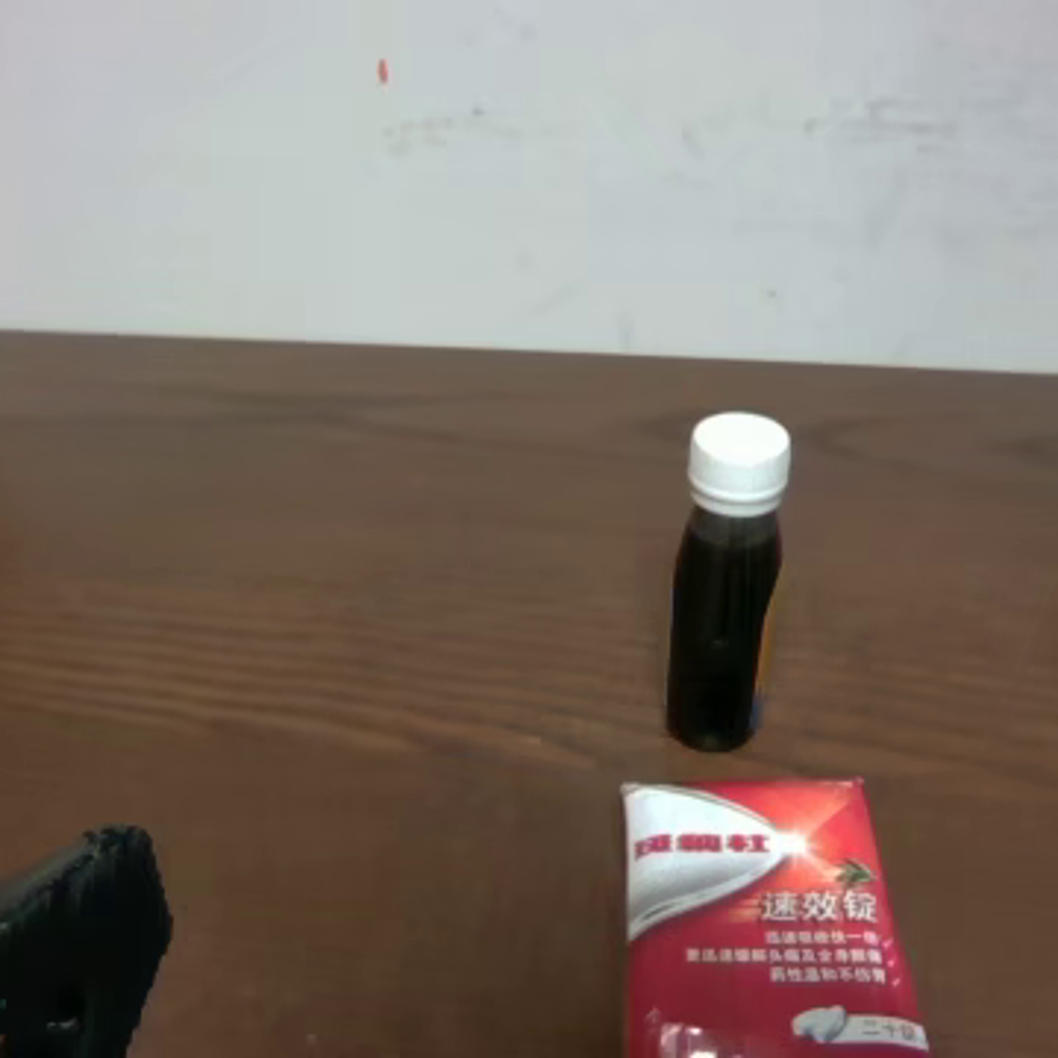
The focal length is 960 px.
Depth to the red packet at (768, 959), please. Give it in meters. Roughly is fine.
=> 0.22 meters or so.
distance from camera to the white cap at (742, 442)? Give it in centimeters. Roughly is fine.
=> Close to 28 centimeters.
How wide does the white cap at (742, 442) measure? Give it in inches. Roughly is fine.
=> 1 inch
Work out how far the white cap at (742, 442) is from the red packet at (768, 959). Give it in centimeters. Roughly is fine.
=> Just about 14 centimeters.
